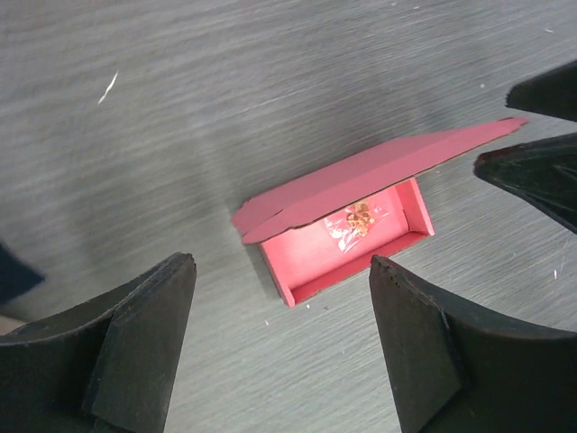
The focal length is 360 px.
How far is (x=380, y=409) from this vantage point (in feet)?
0.972

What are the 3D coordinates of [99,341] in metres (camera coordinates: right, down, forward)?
(-0.039, 0.026, 0.073)

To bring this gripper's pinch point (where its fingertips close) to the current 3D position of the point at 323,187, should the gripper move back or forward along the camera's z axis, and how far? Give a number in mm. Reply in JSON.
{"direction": "forward", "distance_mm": 40}

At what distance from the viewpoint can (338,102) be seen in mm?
283

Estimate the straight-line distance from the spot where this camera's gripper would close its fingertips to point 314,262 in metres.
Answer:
0.132

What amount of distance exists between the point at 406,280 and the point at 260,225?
0.081 meters

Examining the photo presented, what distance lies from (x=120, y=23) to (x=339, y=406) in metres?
0.332

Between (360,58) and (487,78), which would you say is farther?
(487,78)

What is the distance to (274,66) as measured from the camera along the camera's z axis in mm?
269

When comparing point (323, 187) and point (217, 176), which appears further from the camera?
point (217, 176)

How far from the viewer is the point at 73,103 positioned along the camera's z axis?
23.6 cm

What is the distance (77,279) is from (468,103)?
344 millimetres

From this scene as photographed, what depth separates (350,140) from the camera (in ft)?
0.937

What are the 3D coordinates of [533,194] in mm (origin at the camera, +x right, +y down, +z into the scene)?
(123, -12, 176)

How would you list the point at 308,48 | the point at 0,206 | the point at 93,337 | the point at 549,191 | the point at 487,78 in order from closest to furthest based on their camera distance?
the point at 93,337 < the point at 549,191 < the point at 0,206 < the point at 308,48 < the point at 487,78

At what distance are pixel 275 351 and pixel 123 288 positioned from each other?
0.635 ft

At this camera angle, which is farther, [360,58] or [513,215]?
[513,215]

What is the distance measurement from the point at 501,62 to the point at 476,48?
0.029m

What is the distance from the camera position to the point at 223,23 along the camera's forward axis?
25.9 cm

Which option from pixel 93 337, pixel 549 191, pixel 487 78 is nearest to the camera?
pixel 93 337

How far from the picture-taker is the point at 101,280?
0.242 m

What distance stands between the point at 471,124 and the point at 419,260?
0.427 feet

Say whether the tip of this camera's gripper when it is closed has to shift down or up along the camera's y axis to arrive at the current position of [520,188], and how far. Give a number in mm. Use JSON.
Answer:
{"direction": "up", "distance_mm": 33}

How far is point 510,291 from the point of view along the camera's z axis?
1.072ft

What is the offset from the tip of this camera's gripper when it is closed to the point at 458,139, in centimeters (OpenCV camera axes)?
(9.0, -5.9, 3.2)

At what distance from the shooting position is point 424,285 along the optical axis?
0.105 m

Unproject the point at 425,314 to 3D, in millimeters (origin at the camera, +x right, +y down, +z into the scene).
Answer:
(35, 24, 90)
